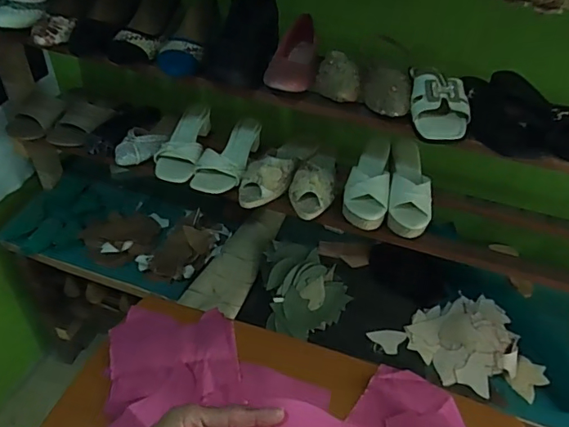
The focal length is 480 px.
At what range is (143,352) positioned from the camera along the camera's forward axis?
0.845 m

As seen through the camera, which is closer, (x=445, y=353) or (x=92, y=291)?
(x=445, y=353)

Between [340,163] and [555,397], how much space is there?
24.58 inches

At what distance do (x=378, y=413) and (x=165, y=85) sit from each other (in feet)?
3.326

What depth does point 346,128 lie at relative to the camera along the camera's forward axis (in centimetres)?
107.6

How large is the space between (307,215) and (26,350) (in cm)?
104.5

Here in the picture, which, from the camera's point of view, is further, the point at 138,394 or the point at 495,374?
the point at 495,374

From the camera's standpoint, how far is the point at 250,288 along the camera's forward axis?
1057mm

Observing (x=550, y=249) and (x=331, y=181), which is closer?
(x=331, y=181)

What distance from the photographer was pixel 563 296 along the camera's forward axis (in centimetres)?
117.1

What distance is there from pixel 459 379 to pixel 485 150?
0.480 metres

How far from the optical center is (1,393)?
1.393m

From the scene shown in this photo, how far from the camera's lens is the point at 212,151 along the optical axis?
0.992 metres

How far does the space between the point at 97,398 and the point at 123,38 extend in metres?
0.602

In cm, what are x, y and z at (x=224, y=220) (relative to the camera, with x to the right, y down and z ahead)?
(-16.2, 1.9, 129.8)

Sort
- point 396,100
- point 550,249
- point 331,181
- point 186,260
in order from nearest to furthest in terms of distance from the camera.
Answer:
point 396,100 → point 331,181 → point 186,260 → point 550,249

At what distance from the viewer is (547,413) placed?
37.37 inches

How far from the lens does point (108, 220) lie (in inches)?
47.08

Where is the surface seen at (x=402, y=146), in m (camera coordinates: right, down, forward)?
(0.241, -0.136, 0.998)

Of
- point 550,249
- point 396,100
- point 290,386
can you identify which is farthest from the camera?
point 550,249

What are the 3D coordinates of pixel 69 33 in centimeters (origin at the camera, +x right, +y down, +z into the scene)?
(-38.2, -31.9, 84.4)

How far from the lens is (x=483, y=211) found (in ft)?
3.375

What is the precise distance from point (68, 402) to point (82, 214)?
573 millimetres
